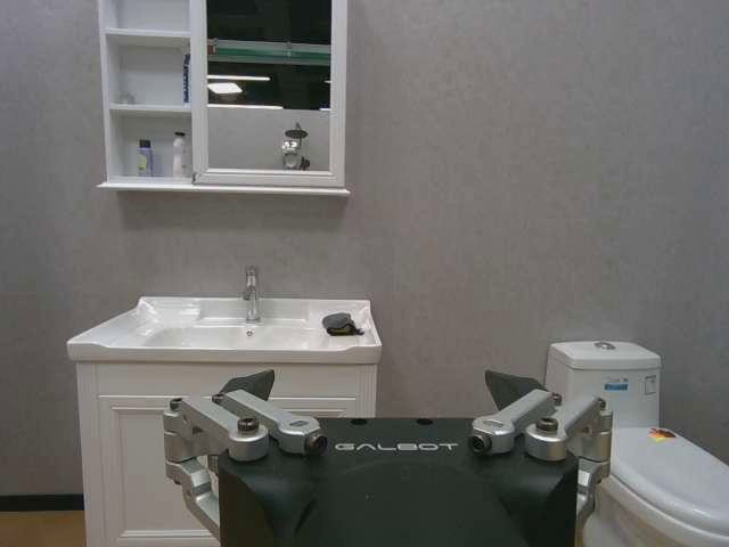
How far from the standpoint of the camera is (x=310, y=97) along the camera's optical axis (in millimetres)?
1396

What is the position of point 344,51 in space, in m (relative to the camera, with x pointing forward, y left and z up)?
(1.380, 0.044, 0.702)

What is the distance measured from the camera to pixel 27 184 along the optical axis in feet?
4.853

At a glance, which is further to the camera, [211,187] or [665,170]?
[665,170]

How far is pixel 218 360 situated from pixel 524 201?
1.140 meters

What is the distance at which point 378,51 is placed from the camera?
1.468 meters

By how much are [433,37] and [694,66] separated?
0.908m

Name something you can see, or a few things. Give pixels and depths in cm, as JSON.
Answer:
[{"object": "towel", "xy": [338, 325], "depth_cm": 136.9}]

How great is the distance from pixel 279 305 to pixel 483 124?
3.078ft

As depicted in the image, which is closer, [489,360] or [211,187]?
[211,187]

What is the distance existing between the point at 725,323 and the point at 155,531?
2.034 metres

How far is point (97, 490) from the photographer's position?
1.163 metres

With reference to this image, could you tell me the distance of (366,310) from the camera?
1541 mm

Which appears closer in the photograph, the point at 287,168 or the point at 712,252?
the point at 287,168

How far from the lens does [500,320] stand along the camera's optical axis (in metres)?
1.619

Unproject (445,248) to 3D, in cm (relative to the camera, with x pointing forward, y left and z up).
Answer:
(157.4, -30.7, 10.0)

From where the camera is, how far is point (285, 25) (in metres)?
1.368

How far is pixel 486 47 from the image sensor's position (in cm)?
148.2
